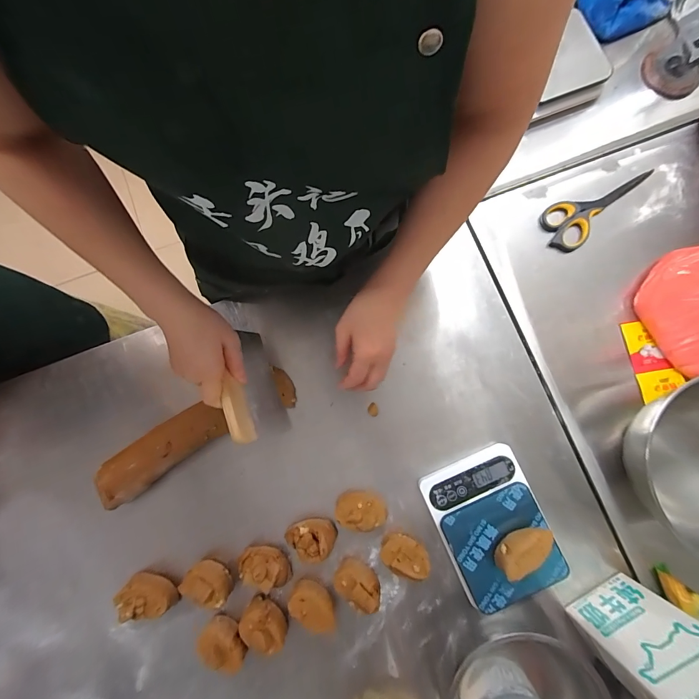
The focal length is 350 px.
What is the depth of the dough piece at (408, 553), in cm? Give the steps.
Opposite edges: (380, 556), (429, 556)
Actual size across the view ≈ 6.3 cm
Size in the image = 429 − 380 = 49 px
Distance = focal length × actual size ÷ size in the image = 350 × 6.3 ÷ 49 = 45.0 cm
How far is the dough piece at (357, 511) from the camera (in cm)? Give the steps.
Opposite edges: (334, 511), (387, 511)
Actual size across the view ≈ 7.1 cm
Size in the image = 387 − 334 = 53 px
Distance = focal length × actual size ÷ size in the image = 350 × 7.1 ÷ 53 = 46.9 cm
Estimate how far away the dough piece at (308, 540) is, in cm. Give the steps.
Opposite edges: (284, 537), (336, 537)
Actual size across the view ≈ 6.8 cm
Size in the image = 336 − 284 = 52 px
Distance = focal length × actual size ÷ size in the image = 350 × 6.8 ÷ 52 = 45.8 cm
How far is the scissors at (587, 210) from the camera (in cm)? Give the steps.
Opposite edges: (542, 213), (652, 173)
Actual size across the view ≈ 18.1 cm
Size in the image = √((652 − 542)² + (213 − 173)²) = 117 px
Distance = focal length × actual size ÷ size in the image = 350 × 18.1 ÷ 117 = 54.1 cm
